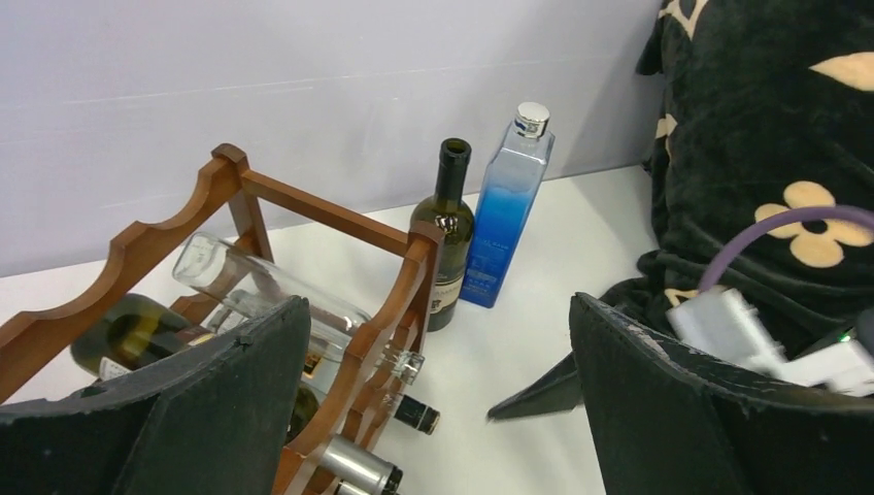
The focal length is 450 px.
what is distance of the wine rack to the camera
Round it. Answer: Its depth is about 30 cm.
what is distance of the bottle located at (517,165) to the camera
Round it. Answer: Its depth is about 46 cm.
will need to grip the bottle located at (517,165), how wide is it
Round it. Answer: My estimate is 6 cm.
dist the bottle located at (517,165) to the wine rack located at (37,332)? Round it. Answer: It comes to 41 cm.
